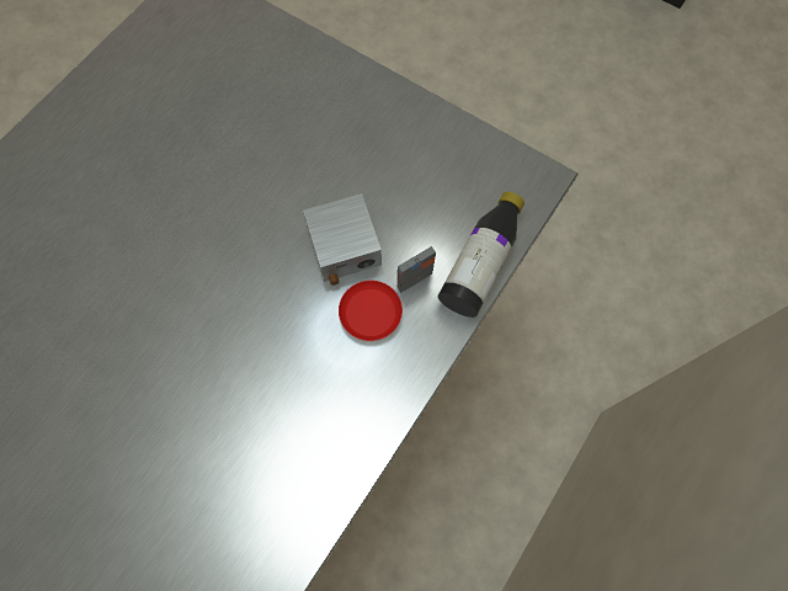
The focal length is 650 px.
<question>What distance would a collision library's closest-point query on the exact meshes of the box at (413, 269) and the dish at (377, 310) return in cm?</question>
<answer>0.7</answer>
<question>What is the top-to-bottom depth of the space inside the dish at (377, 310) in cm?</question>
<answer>0.9</answer>
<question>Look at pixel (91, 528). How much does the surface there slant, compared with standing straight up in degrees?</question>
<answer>90</answer>
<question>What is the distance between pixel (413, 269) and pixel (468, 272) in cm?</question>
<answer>6.5</answer>
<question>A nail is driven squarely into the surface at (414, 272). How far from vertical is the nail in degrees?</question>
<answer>89</answer>
